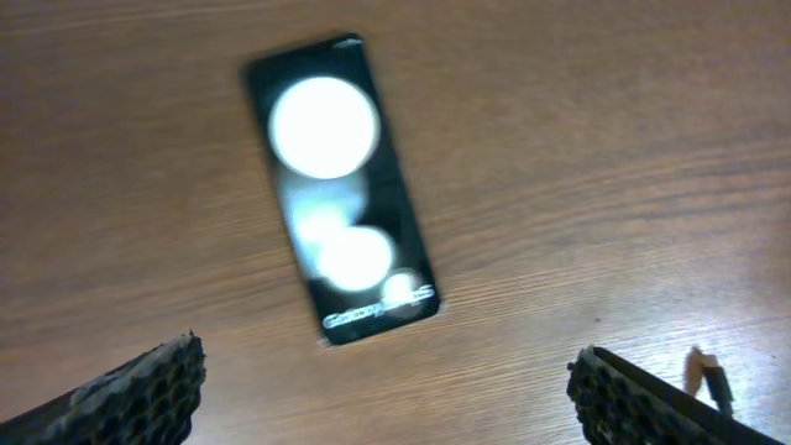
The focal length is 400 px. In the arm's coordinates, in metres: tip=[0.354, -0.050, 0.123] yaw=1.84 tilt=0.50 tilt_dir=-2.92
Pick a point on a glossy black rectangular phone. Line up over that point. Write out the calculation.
Glossy black rectangular phone: pixel (317, 104)
Going straight down, the gripper lands at: (388, 294)
Gap right in the image ≈ -0.041 m
Gap up in the image ≈ 0.107 m
Image right, in the arm's axes = (cos(yaw), sin(yaw)) = (cos(1.84), sin(1.84)) = (-0.266, 0.964)
Image up, in the arm's axes = (-sin(yaw), cos(yaw)) = (-0.964, -0.266)
Move = gap right × image right + gap up × image up = -0.041 × (-0.266, 0.964) + 0.107 × (-0.964, -0.266) = (-0.092, -0.068) m
Goal = tip + move = (0.354, -0.050) + (-0.092, -0.068) = (0.262, -0.118) m
Distance to move = √((-0.092)² + (-0.068)²) = 0.114 m
Already lined up (within 0.02 m)? 0.114 ≥ 0.02, so no
